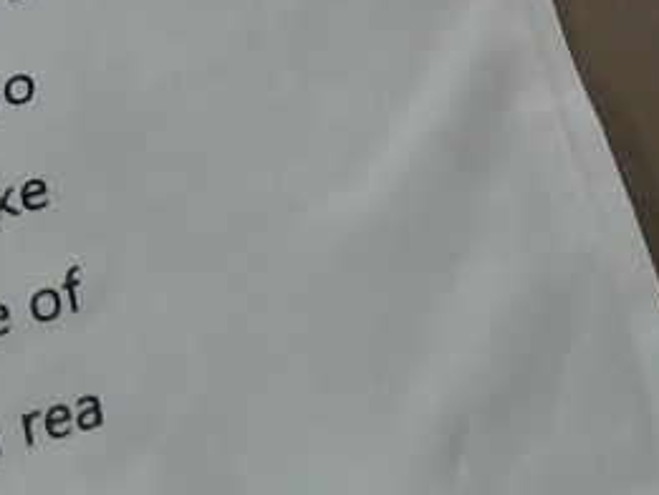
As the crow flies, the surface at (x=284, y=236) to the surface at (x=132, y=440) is 45 mm.
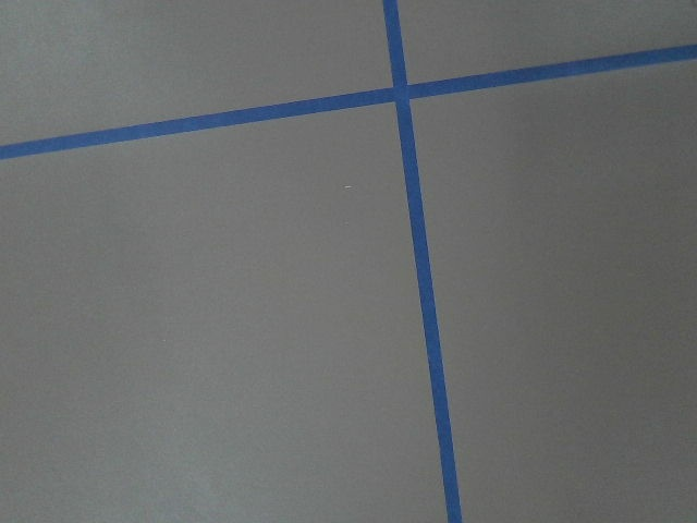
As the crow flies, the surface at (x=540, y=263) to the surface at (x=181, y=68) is 290 mm.
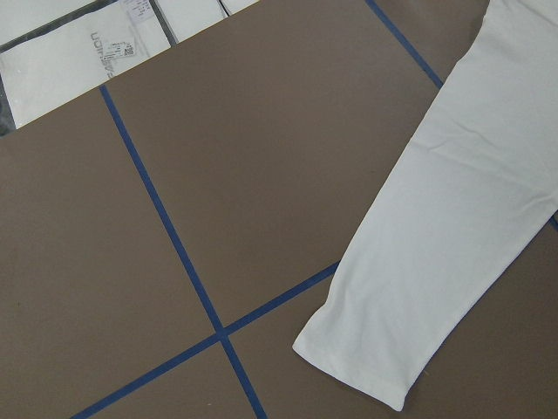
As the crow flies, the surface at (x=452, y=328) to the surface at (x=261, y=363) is 214 mm.
